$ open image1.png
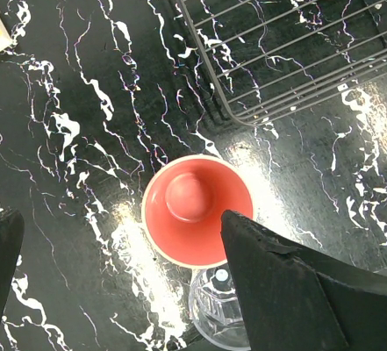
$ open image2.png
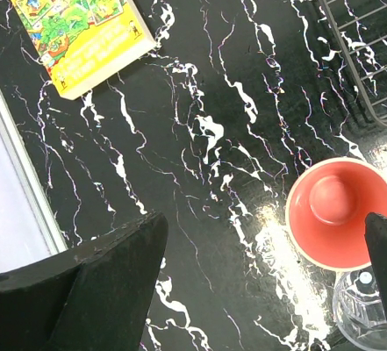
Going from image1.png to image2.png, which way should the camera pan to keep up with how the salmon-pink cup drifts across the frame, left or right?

Right.

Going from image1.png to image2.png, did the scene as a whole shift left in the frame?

No.

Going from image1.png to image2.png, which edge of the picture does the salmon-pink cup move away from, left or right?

Left.

